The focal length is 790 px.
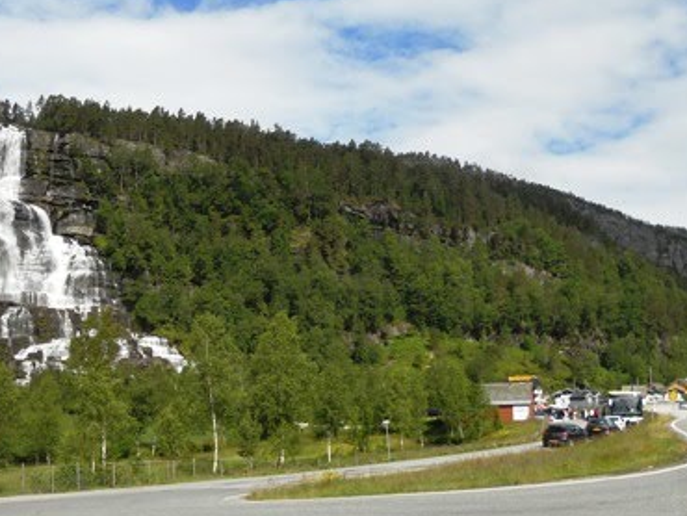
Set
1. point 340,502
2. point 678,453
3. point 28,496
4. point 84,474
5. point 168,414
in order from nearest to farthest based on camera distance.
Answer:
point 340,502 → point 678,453 → point 28,496 → point 84,474 → point 168,414

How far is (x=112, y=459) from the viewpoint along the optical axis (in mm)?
54780

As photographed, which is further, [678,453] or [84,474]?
[84,474]

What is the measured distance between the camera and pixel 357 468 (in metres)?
47.1

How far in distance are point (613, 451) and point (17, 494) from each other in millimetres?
26595

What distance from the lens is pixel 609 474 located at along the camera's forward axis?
22.1 meters

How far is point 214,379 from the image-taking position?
57333mm

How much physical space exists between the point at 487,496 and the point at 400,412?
58.9 meters

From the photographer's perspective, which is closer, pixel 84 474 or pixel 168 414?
pixel 84 474

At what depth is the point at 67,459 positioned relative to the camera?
45232 mm

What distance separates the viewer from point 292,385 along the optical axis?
59265 millimetres

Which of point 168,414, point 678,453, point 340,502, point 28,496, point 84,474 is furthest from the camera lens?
point 168,414

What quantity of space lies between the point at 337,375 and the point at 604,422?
28174mm

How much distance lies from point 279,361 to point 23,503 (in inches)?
1336

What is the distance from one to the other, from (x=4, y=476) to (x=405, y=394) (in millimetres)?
40353

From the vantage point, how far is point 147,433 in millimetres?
70685

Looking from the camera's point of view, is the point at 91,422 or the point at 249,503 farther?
the point at 91,422

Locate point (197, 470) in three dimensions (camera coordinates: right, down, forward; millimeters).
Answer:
(-9736, 14212, 52087)

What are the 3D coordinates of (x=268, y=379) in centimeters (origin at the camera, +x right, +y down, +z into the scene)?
(-567, 915, 5888)

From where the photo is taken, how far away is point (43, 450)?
63028 millimetres

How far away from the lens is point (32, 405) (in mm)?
66481

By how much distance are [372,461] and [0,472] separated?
26.7 metres

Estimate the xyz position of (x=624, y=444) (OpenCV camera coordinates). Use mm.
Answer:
(10265, 6876, 29892)
